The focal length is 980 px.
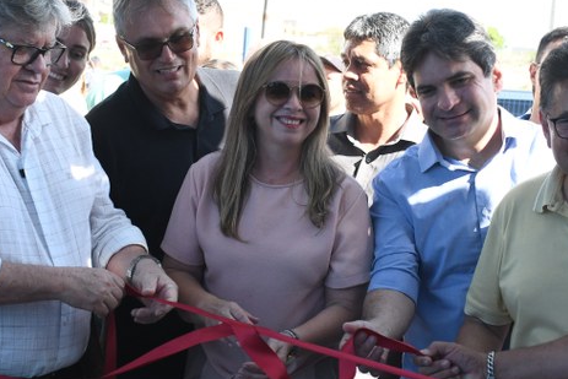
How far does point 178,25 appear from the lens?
4055 mm

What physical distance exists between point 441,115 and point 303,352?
3.12 feet

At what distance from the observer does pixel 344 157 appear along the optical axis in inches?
187

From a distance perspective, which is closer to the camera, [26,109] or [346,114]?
[26,109]

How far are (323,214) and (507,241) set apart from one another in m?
0.72

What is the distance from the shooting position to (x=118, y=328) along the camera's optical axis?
12.9ft

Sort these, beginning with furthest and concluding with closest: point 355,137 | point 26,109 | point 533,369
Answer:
point 355,137, point 26,109, point 533,369

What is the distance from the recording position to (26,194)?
3.23 m

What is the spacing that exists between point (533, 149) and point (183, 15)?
1528mm

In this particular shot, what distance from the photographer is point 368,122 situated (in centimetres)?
492

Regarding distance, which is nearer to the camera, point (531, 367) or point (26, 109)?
point (531, 367)

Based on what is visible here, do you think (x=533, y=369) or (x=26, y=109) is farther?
(x=26, y=109)

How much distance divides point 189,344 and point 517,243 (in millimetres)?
1077

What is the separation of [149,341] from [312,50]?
1312 mm

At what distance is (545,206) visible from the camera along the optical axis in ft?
9.48

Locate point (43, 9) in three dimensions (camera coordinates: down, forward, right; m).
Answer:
(-0.57, 3.19, -0.76)

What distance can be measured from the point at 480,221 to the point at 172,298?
109cm

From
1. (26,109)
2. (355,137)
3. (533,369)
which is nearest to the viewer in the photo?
(533,369)

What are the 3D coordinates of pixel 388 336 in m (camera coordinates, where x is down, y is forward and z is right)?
(0.47, 3.09, 0.33)

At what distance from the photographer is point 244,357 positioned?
344 cm

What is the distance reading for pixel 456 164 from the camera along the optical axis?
3471 millimetres

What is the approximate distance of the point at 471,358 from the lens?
2.94 meters

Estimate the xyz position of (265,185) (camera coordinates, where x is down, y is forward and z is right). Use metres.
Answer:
(-0.01, 3.53, -0.07)
